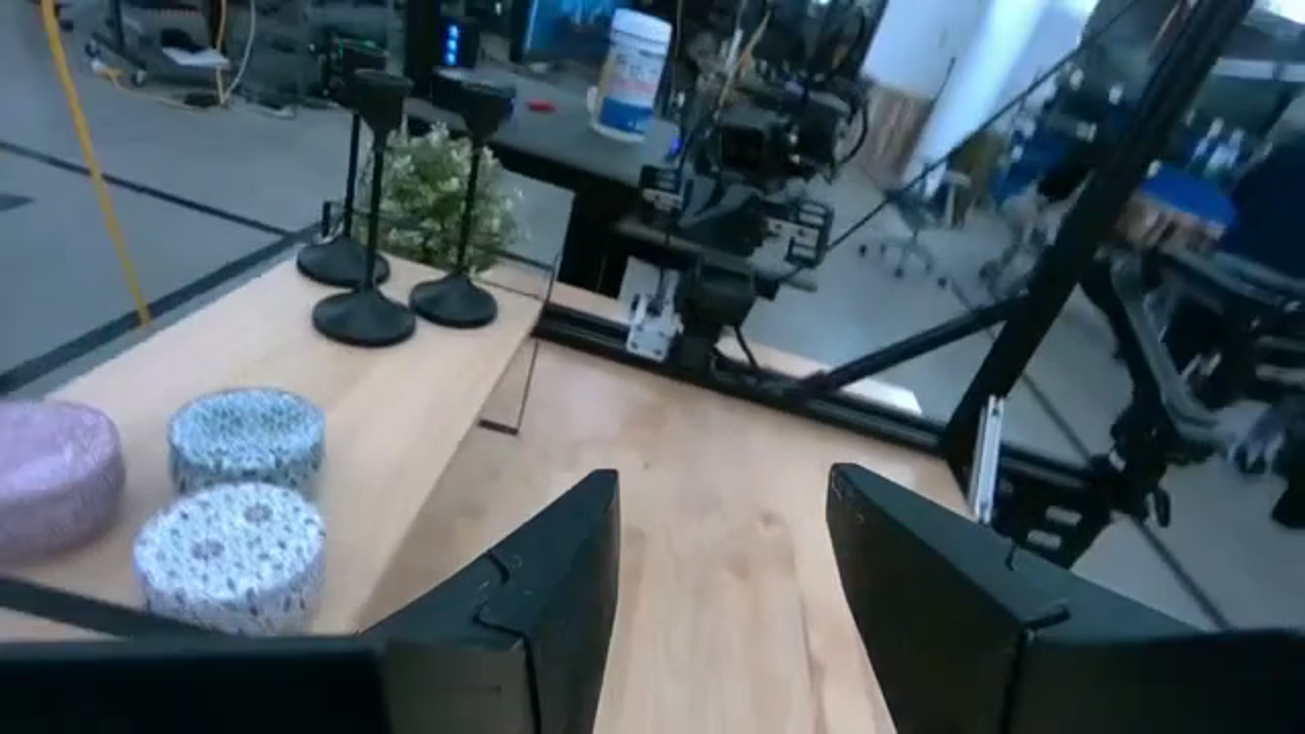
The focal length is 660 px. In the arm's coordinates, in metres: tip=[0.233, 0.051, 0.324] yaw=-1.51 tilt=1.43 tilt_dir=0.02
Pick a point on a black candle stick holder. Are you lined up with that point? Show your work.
Black candle stick holder: at (359, 319)
Where the gripper would land if lowered straight down: below the image
Error right in the image ≈ -0.180 m
Error up in the image ≈ 0.328 m
Image right, in the arm's axes = (cos(yaw), sin(yaw)) = (cos(-1.51), sin(-1.51)) = (0.061, -0.998)
Image up, in the arm's axes = (-sin(yaw), cos(yaw)) = (0.998, 0.061)
Move = error right × image right + error up × image up = -0.180 × (0.061, -0.998) + 0.328 × (0.998, 0.061) = (0.316, 0.200) m
Target = tip + move = (0.233, 0.051) + (0.316, 0.200) = (0.549, 0.251) m
Length of the move = √(0.316² + 0.200²) = 0.374 m
Lined up (within 0.02 m)? 0.374 ≥ 0.02, so no
